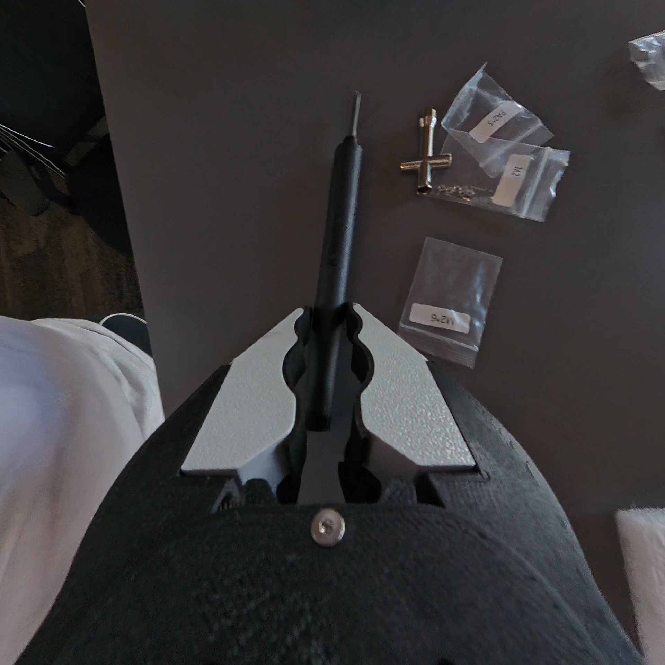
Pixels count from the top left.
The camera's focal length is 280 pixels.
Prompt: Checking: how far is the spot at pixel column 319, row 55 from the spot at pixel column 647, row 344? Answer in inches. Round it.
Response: Looks like 10 inches.

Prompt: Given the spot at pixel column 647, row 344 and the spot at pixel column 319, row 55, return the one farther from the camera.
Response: It would be the spot at pixel column 319, row 55.

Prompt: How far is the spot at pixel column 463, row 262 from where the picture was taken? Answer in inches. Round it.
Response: The spot at pixel column 463, row 262 sits about 6 inches away.

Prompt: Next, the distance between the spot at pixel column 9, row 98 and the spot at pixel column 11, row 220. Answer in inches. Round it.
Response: That's roughly 48 inches.

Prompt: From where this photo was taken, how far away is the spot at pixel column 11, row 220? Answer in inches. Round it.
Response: 60 inches from the camera.

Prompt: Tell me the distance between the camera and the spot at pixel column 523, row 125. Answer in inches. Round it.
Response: Close to 6 inches.

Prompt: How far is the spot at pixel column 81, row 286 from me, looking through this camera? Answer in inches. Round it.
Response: Estimated at 56 inches.

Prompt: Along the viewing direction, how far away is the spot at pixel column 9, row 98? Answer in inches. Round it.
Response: Roughly 29 inches.

